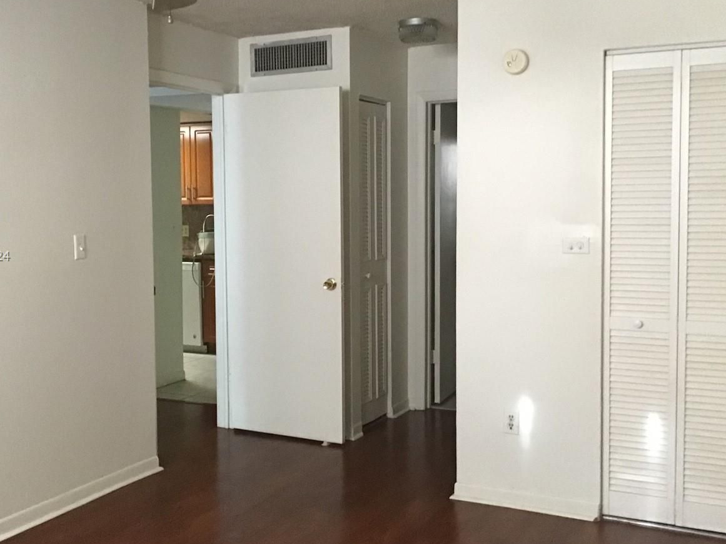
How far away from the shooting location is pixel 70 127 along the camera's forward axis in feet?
12.0

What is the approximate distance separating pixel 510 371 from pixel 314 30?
2.26 metres

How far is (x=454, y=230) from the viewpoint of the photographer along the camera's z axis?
6017 millimetres

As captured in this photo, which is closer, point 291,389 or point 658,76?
point 658,76

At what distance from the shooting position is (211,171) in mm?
7538

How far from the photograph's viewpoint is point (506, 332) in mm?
3811

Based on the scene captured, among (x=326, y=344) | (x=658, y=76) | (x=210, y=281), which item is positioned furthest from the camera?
(x=210, y=281)

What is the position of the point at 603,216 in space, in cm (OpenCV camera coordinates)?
(101, -23, 361)

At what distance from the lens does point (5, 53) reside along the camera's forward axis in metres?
3.33

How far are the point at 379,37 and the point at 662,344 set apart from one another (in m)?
2.53

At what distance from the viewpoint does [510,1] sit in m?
3.68

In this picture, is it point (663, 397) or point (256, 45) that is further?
point (256, 45)

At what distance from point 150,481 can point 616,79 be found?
112 inches

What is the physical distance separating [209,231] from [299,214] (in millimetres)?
3241

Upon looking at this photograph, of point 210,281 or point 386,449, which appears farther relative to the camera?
point 210,281

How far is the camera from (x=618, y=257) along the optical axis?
11.9 feet

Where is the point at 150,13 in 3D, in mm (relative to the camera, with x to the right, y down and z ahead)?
(-1095, -1333, 4248)

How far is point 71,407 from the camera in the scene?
147 inches

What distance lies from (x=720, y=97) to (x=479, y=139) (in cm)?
97

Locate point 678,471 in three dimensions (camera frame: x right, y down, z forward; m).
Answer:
(1.30, 0.83, 3.58)

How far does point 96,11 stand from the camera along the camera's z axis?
3.77 meters

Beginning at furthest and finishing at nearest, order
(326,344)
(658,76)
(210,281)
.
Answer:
(210,281), (326,344), (658,76)

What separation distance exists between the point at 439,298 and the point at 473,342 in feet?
5.94
